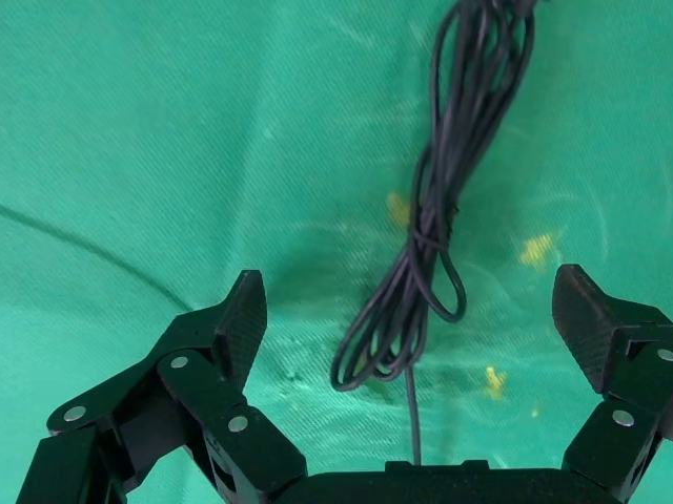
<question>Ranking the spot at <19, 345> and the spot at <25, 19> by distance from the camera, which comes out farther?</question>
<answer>spot at <19, 345></answer>
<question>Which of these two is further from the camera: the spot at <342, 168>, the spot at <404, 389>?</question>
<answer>spot at <404, 389></answer>
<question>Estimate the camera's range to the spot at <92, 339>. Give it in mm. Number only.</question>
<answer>162</answer>
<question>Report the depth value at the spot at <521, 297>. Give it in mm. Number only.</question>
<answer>174</answer>
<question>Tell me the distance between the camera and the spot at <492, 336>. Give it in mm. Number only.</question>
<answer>178</answer>
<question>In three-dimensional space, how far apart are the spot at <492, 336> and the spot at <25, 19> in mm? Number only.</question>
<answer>183</answer>
